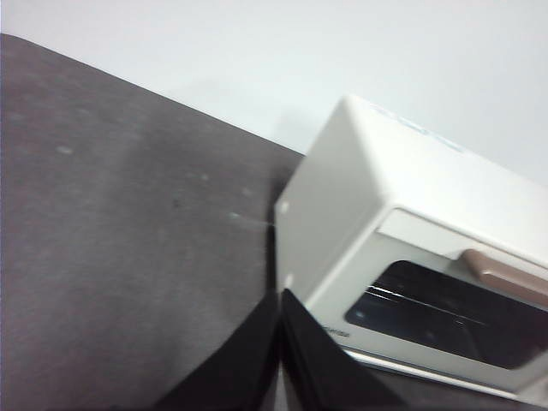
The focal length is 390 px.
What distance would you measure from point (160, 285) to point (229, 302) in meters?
0.07

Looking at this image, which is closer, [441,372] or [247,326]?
[247,326]

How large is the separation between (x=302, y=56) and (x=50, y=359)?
563mm

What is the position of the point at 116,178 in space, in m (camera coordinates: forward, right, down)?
(0.472, -0.198, -0.033)

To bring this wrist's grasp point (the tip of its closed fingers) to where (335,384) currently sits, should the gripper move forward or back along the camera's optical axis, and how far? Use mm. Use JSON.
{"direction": "back", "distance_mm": 53}

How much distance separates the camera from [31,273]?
332 mm

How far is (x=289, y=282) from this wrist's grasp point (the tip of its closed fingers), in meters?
0.27

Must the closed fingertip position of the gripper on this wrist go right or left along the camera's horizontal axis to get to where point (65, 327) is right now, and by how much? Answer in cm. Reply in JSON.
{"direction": "left", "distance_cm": 17.2}

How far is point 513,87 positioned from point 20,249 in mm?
784

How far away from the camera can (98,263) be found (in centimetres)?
36.9

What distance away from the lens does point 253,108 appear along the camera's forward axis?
715mm

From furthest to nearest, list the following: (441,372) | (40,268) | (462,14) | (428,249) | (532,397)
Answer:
(462,14) → (532,397) → (441,372) → (40,268) → (428,249)

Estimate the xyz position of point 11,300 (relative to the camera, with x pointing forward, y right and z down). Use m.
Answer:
(0.307, -0.212, 0.074)

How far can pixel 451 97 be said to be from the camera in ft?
2.34

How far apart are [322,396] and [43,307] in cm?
32.1

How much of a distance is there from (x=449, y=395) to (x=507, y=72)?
1.812 feet

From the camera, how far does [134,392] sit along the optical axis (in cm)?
29.7

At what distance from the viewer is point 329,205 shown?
1.189 feet

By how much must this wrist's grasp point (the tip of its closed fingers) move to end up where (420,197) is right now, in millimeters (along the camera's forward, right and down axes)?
(166, 103, -36)

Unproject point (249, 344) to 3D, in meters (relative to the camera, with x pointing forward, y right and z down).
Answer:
(0.087, -0.007, 0.031)

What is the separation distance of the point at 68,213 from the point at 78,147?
0.402ft

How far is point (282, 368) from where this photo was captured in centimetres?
10.6

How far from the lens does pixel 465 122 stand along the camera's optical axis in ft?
2.44

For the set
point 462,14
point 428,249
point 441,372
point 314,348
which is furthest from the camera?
point 462,14

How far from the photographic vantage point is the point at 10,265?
1.079ft

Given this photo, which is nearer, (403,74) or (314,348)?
(314,348)

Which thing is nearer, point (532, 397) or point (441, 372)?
point (441, 372)
